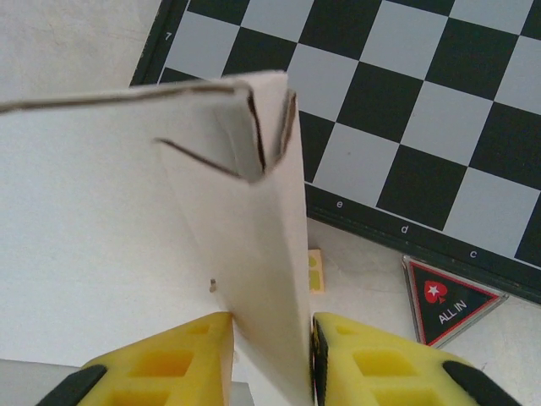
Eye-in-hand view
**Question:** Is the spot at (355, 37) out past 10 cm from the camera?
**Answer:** yes

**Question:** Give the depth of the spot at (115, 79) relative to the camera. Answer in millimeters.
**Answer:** 271 mm.

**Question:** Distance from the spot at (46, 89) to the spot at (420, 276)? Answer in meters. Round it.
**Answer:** The distance is about 0.33 m.

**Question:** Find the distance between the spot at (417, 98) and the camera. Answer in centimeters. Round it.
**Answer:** About 19 cm from the camera.

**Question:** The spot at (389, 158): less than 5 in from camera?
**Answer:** no

